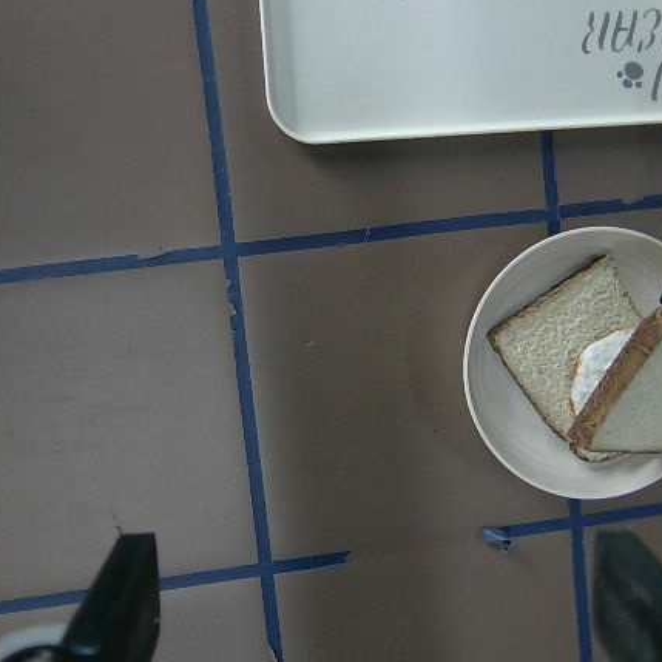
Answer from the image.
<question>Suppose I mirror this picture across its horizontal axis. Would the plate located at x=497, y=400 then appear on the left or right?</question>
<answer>Right</answer>
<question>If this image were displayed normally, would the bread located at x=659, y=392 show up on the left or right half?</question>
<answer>Right</answer>
